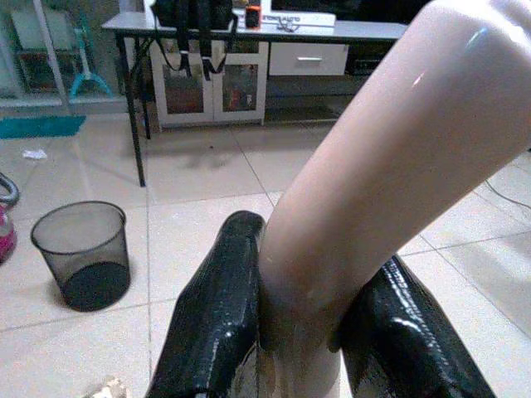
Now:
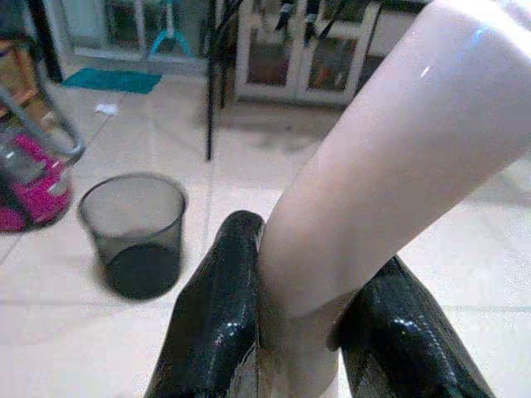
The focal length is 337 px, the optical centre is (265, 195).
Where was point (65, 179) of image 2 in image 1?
[7, 222]
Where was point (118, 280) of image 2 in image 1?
[74, 297]
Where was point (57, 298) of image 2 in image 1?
[19, 323]
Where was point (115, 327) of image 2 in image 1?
[79, 334]
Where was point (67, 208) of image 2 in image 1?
[14, 248]
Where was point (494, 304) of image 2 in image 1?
hidden
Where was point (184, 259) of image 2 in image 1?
[132, 271]
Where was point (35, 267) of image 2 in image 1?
out of view
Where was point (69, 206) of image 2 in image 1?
[15, 246]
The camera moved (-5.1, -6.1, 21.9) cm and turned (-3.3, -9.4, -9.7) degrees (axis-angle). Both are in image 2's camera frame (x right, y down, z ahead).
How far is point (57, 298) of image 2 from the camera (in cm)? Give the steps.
In image 1: (19, 323)
Lens distortion: small
Corrected for the turn = (19, 323) rotated by (3.3, 9.4, 9.7) degrees = (84, 256)
Parallax in y = 256 - 298 = -42 px
Pixels from centre = 256 - 195 = 61 px
Depth = (focal length · move down - pixels from centre · move ahead) / parallax = (337 · (-6.1) - 61 · 21.9) / (-42) = (-2055.7 - 1335.9) / (-42) = -3391.6 / (-42) = 80.8 cm
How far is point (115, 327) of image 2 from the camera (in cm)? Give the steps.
In image 1: (79, 334)
Lens distortion: small
Corrected for the turn = (79, 334) rotated by (3.3, 9.4, 9.7) degrees = (131, 277)
Parallax in y = 277 - 327 = -50 px
Pixels from centre = 277 - 195 = 82 px
Depth = (focal length · move down - pixels from centre · move ahead) / parallax = (337 · (-6.1) - 82 · 21.9) / (-50) = (-2055.7 - 1795.8) / (-50) = -3851.5 / (-50) = 77.0 cm
